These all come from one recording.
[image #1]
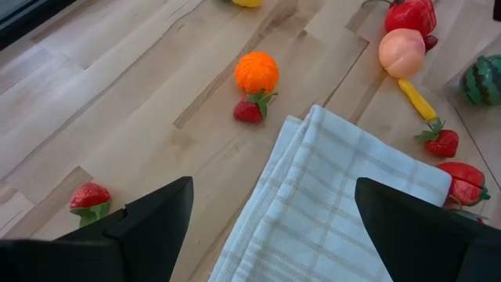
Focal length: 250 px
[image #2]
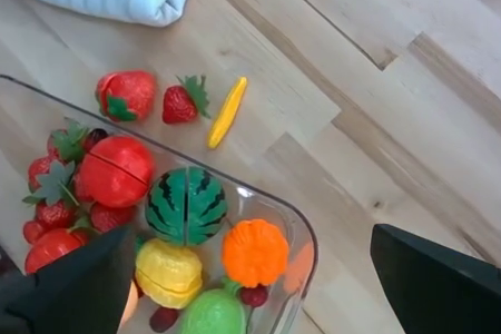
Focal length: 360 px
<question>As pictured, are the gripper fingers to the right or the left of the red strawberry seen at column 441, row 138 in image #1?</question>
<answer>left</answer>
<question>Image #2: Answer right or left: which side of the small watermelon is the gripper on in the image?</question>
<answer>right</answer>
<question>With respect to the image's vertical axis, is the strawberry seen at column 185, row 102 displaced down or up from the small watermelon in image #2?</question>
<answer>up</answer>
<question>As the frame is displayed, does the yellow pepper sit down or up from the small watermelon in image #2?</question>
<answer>up</answer>
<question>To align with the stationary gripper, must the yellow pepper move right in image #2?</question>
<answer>yes</answer>
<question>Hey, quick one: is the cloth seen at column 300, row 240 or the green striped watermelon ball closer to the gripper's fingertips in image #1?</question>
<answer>the cloth</answer>
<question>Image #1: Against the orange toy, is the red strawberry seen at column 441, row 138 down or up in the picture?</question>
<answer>down</answer>
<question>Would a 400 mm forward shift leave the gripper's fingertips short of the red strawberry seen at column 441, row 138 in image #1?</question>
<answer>no</answer>
